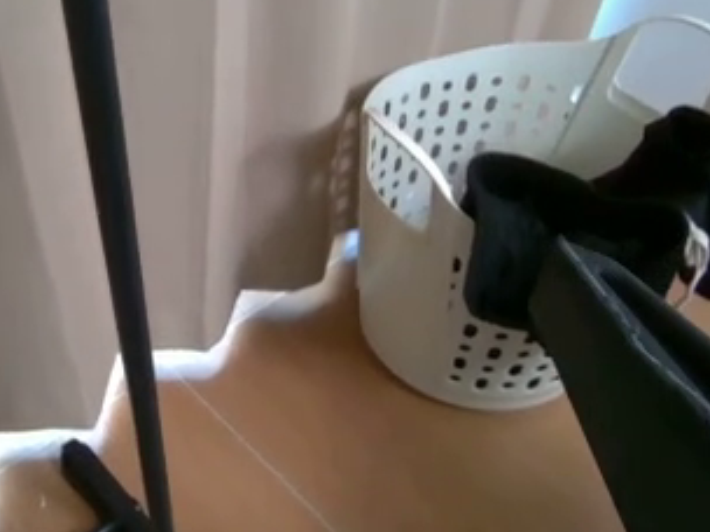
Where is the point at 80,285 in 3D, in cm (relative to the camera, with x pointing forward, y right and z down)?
(74.7, -28.0, 1.9)

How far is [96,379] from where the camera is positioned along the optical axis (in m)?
0.860

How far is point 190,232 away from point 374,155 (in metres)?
0.221

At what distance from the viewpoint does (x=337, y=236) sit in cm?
107.2

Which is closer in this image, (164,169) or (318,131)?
(164,169)

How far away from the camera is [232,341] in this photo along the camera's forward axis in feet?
3.481

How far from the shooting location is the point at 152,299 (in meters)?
0.916

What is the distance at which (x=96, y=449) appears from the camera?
2.953 feet

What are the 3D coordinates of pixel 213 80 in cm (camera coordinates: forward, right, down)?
(73.2, -13.7, -17.9)

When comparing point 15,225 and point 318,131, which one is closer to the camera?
point 15,225

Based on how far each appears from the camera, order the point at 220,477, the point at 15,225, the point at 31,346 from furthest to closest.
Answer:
1. the point at 220,477
2. the point at 31,346
3. the point at 15,225

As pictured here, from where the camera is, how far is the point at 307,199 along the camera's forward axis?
0.998m

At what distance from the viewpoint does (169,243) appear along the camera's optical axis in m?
0.862

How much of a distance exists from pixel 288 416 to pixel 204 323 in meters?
0.163

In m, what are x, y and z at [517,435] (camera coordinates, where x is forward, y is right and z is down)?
(1.007, 0.197, 0.214)

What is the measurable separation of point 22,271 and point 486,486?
1.956 feet

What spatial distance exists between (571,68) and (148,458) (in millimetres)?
753

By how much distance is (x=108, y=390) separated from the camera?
952 mm

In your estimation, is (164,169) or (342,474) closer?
(164,169)

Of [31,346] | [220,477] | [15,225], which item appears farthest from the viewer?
[220,477]

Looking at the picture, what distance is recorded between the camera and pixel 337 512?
0.894 metres

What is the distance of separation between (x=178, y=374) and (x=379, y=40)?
495mm

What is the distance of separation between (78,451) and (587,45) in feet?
2.658
